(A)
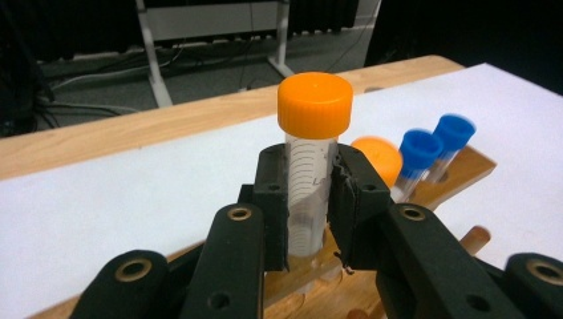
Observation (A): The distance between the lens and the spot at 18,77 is 1.174 m.
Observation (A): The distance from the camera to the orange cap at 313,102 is 0.066 m.
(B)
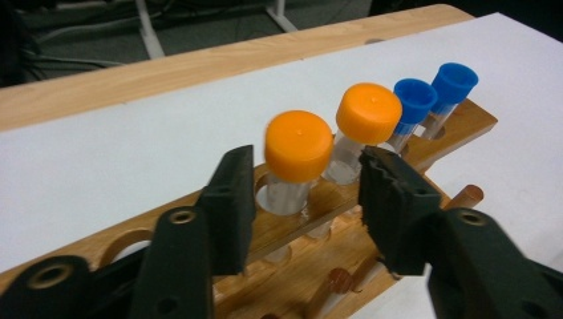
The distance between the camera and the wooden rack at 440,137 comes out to 0.153 m.
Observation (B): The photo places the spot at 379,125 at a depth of 0.085 m.
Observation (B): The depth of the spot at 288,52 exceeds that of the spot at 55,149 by 0.160 m.
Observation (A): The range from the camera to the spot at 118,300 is 0.048 m.
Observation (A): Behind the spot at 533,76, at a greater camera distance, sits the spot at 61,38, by 0.763 m.
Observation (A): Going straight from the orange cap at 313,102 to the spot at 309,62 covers 2.032 m.
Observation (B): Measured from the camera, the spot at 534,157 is 0.271 m away.
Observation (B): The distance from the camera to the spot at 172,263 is 0.054 m.
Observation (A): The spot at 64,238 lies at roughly 0.209 m from the camera.
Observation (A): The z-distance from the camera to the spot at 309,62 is 1.978 m.
